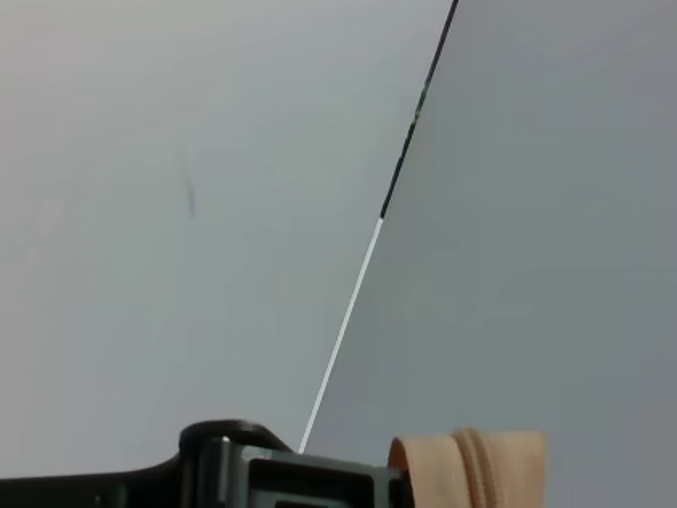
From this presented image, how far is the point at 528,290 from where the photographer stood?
2.320 ft

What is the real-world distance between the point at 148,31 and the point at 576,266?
14.26 inches

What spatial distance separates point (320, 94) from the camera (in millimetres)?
823

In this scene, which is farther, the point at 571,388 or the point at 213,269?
the point at 213,269

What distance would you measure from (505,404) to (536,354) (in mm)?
42

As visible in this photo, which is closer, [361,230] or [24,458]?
[24,458]

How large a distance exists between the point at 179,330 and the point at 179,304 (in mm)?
20

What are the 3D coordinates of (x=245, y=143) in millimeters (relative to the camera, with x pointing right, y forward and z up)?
(-75, 791, 89)

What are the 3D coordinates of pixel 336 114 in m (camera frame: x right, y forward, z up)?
(-0.001, 0.833, 0.118)

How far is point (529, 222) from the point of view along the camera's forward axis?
2.395ft

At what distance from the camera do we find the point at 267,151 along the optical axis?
31.55 inches

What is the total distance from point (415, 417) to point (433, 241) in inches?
5.83

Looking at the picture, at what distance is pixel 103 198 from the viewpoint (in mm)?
736

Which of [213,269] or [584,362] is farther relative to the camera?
[213,269]

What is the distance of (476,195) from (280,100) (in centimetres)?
17.8

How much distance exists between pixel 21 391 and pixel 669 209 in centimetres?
47.1

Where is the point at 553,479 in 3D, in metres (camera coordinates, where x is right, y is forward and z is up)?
(0.142, 0.633, -0.149)

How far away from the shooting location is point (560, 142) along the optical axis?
29.03 inches

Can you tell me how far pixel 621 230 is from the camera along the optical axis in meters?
0.664

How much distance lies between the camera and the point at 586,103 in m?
0.733

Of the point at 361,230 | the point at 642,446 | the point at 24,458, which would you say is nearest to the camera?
the point at 642,446

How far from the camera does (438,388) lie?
74.0 centimetres

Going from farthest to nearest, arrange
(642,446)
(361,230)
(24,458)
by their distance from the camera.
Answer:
(361,230) → (24,458) → (642,446)
